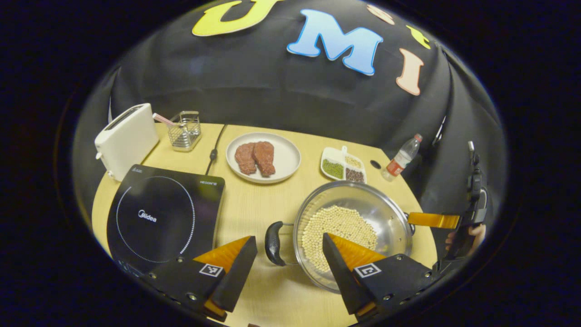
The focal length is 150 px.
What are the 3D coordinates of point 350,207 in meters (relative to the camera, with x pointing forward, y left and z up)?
(0.317, -0.146, -0.108)

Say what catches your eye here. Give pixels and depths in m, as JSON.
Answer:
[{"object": "tabletop", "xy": [254, 205], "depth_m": 0.301}]

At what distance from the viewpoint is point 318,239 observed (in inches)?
9.70

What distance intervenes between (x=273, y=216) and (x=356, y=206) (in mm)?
198

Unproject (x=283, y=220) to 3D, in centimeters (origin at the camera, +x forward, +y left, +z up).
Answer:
(28.3, 1.2, -12.5)

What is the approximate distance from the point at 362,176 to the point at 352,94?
15.17 inches

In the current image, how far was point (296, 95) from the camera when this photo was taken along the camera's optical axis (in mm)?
491

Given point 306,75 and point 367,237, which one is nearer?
point 367,237

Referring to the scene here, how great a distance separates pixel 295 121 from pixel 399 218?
0.537m

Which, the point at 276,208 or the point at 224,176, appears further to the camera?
the point at 224,176

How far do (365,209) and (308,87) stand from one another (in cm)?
49.8

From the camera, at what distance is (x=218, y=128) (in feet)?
1.690

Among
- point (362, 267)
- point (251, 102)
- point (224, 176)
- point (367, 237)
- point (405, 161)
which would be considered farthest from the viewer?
point (251, 102)

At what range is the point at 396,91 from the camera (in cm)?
45.4

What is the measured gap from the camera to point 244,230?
0.250 metres

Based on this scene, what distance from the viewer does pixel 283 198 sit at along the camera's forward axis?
0.330m

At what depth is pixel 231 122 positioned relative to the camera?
545 mm

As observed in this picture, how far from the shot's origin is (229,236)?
231 millimetres
